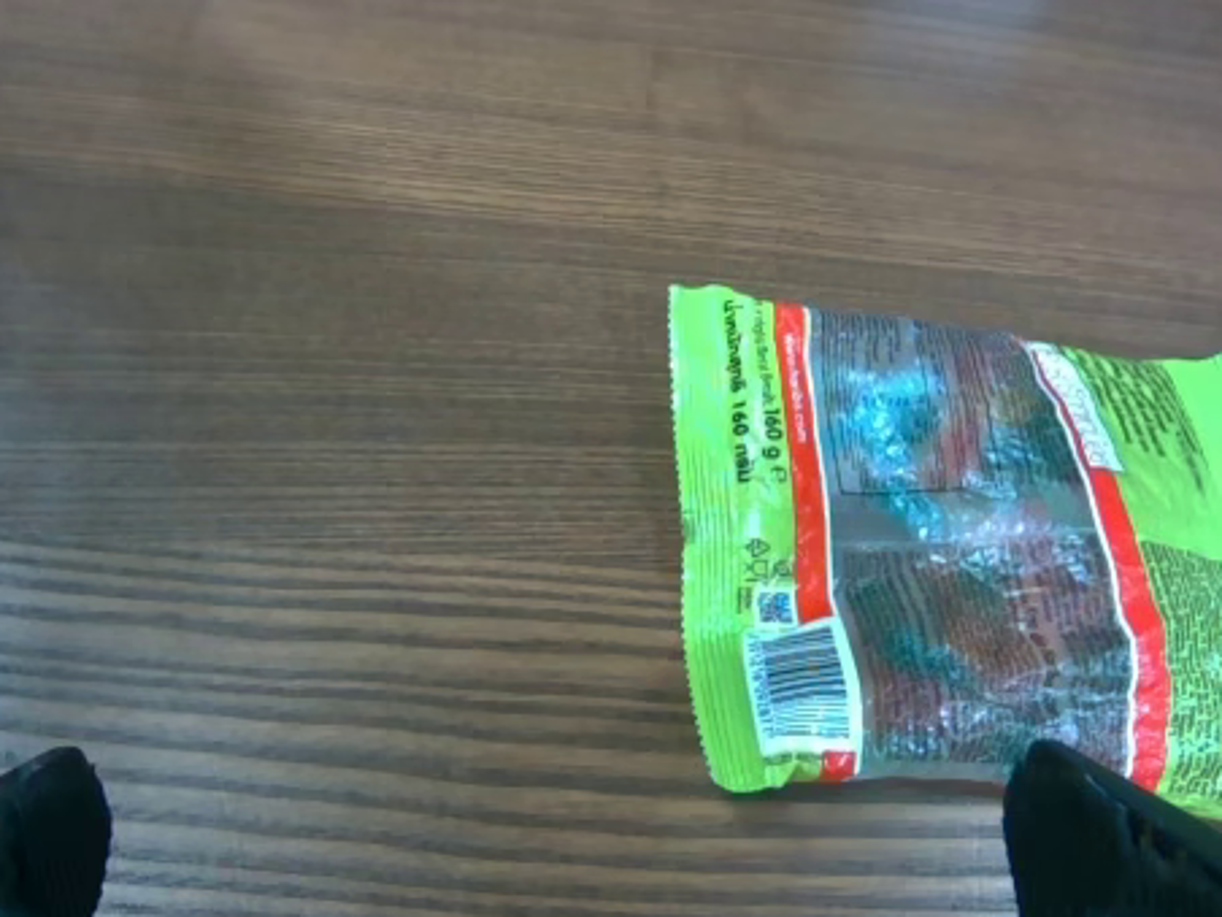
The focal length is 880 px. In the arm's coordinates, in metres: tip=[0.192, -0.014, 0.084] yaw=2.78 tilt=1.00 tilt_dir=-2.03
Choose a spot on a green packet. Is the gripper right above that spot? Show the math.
Green packet: pixel (1012, 550)
Going straight down, the gripper lands at: (482, 890)
Gap right in the picture ≈ 0.122 m
Gap up in the picture ≈ 0.076 m
Picture right, in the arm's axes = (cos(yaw), sin(yaw)) = (cos(2.78), sin(2.78)) = (-0.935, 0.354)
Picture up, in the arm's axes = (-sin(yaw), cos(yaw)) = (-0.354, -0.935)
Move = gap right × picture right + gap up × picture up = 0.122 × (-0.935, 0.354) + 0.076 × (-0.354, -0.935) = (-0.141, -0.028) m
Target = tip + move = (0.192, -0.014) + (-0.141, -0.028) = (0.051, -0.042) m
Length of the move = √((-0.141)² + (-0.028)²) = 0.144 m
Lined up (within 0.02 m)? 0.144 ≥ 0.02, so no
